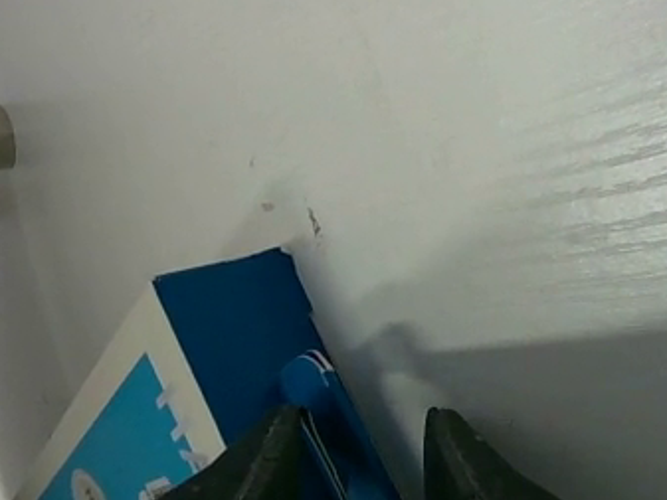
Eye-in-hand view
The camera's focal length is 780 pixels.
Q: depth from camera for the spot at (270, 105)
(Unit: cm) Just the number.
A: 17.4
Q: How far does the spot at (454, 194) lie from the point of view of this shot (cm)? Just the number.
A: 13.7
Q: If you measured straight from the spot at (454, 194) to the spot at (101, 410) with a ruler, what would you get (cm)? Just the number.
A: 11.1
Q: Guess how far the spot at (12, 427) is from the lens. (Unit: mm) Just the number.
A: 404
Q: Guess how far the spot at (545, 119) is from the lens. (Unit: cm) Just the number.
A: 12.0
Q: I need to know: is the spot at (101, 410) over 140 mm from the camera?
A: Yes.
